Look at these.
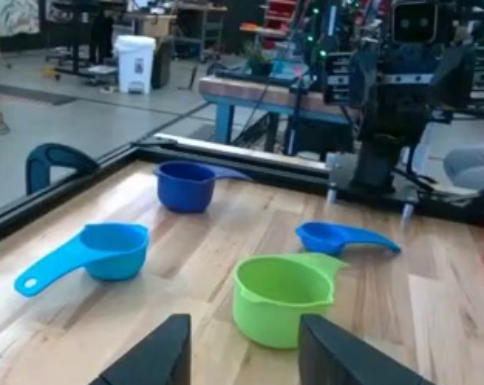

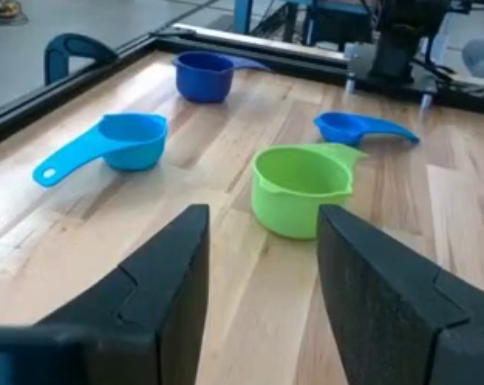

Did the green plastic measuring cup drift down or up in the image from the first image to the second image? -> up
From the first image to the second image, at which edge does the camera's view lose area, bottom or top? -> top
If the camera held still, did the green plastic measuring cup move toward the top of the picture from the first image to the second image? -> yes
